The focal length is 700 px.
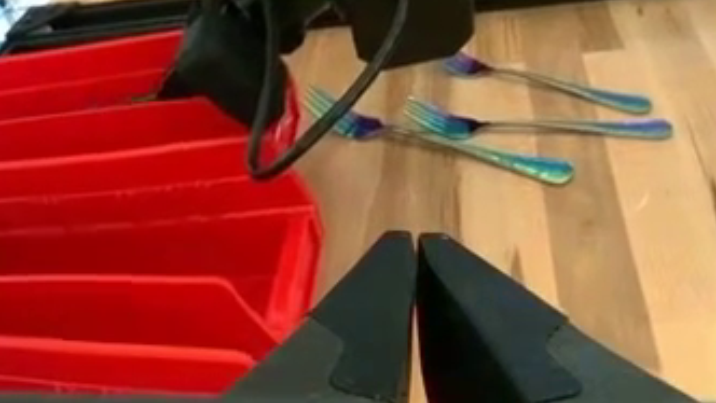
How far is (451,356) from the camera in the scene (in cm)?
8.8

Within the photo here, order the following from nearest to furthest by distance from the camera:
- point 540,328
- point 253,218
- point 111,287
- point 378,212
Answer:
point 540,328 < point 111,287 < point 253,218 < point 378,212

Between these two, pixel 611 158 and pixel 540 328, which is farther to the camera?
pixel 611 158

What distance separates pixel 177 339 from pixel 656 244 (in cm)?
26.7

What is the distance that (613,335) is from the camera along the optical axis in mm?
366

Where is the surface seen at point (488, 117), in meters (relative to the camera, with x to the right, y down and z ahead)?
(0.095, -0.062, 0.511)

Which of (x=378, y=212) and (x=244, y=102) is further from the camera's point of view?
(x=378, y=212)

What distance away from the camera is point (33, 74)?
49.1 centimetres

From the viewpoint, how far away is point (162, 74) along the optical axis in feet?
1.601

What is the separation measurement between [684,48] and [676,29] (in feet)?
0.096

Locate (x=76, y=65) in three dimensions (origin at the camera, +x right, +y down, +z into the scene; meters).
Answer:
(-0.200, -0.097, 0.486)

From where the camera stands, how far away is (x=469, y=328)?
79 millimetres

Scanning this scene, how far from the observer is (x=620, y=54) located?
1.755 feet

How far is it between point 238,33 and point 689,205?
0.281m

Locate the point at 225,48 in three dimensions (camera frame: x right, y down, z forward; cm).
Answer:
(-6.9, -8.0, 35.9)

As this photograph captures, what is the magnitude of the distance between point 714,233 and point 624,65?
175 millimetres

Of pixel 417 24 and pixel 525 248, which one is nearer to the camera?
pixel 417 24

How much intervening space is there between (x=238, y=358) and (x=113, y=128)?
20.1 cm

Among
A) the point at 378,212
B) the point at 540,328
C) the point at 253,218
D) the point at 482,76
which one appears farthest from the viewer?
the point at 482,76

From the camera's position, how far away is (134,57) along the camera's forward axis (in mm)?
482

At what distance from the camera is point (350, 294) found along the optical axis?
8.5 centimetres

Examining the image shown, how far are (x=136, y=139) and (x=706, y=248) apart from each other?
0.334 m

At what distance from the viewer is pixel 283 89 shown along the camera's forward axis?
367 mm
